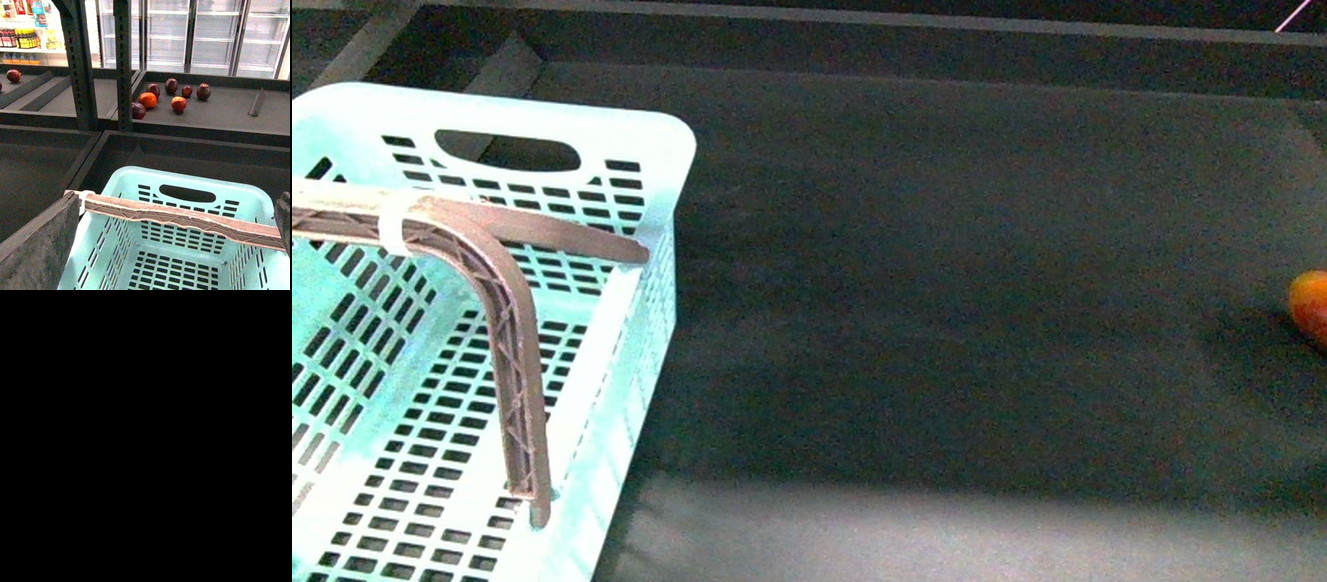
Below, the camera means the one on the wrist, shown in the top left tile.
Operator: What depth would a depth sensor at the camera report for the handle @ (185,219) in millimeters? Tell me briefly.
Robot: From the lens, the handle @ (185,219) is about 257 millimeters away.
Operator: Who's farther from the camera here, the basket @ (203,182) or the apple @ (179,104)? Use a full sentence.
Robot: Of the basket @ (203,182) and the apple @ (179,104), the one with the larger depth is the apple.
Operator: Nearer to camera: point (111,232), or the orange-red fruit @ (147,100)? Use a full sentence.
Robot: Comparing point (111,232) and the orange-red fruit @ (147,100), the smaller distance from the camera belongs to point (111,232).
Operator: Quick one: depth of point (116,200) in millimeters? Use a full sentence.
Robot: In this image, the depth of point (116,200) is roughly 298 millimeters.
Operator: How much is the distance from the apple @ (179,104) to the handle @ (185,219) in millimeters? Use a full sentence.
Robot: Taking depth into account, the apple @ (179,104) and the handle @ (185,219) are 977 millimeters apart.
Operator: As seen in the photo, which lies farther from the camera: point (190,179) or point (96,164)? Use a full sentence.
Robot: In terms of distance to the camera, between point (190,179) and point (96,164) the larger belongs to point (96,164).
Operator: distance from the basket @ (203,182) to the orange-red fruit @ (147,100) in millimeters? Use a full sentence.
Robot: The basket @ (203,182) and the orange-red fruit @ (147,100) sit about 842 millimeters from each other.
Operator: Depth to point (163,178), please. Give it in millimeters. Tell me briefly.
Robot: In camera coordinates, point (163,178) has a depth of 447 millimeters.
